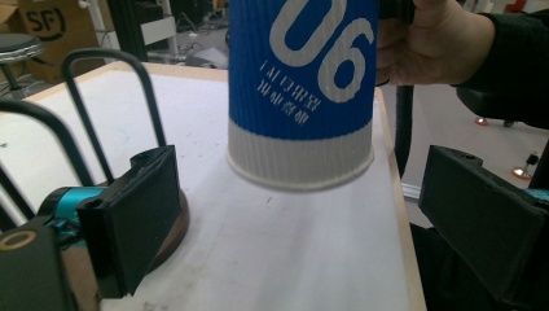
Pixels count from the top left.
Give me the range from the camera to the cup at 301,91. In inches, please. around 4.1in
